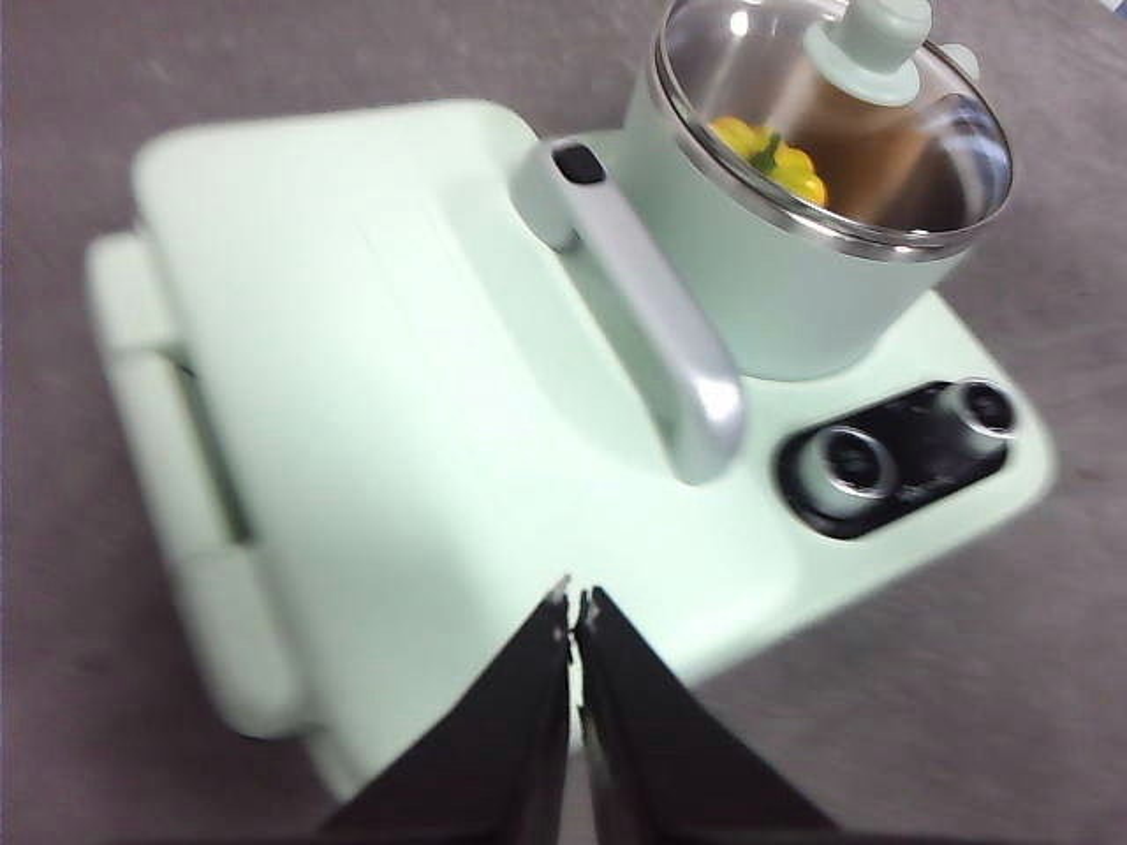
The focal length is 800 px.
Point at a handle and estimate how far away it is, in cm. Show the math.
Location: (569, 201)
Edge pixels: (540, 143), (730, 460)
Apparent span = sqrt((730 - 540)^2 + (460 - 143)^2) = 370 px
Real span ≈ 13.9 cm
Distance = focal length * real span / apparent span = 800 * 13.9 / 370 = 30.1 cm
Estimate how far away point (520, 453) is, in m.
0.270
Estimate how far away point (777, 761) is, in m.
0.327
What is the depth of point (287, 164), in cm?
31.2
